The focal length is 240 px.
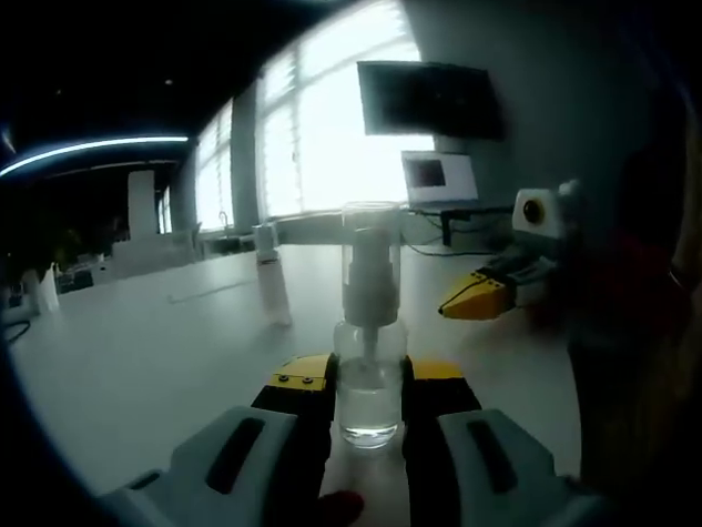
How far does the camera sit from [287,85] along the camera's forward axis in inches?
69.11

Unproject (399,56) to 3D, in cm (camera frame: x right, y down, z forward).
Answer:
(31.2, -135.7, 107.6)

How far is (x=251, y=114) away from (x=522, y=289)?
2.92 meters

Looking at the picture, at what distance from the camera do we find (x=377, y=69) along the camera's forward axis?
0.73 m

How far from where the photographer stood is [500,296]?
0.16 meters

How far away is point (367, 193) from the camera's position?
1502mm

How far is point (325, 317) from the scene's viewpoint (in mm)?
296

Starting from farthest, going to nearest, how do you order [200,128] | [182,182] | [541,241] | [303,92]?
[182,182]
[200,128]
[303,92]
[541,241]

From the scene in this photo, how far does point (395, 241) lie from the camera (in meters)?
0.09

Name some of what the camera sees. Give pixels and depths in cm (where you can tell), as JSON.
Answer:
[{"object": "small clear pump bottle", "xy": [368, 374]}, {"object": "monitor", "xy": [428, 102], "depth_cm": 76.2}, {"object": "white table", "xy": [140, 352]}, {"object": "clear cover", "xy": [368, 235]}]

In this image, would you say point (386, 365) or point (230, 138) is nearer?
point (386, 365)

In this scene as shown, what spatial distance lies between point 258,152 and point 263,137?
17.9cm

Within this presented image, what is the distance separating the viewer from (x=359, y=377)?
0.09m

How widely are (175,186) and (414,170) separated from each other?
18.337 feet

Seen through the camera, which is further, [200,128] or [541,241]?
[200,128]

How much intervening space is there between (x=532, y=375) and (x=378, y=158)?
4.823 ft

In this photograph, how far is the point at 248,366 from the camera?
188 mm

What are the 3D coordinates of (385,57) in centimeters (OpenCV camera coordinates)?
(22.5, -140.2, 113.8)
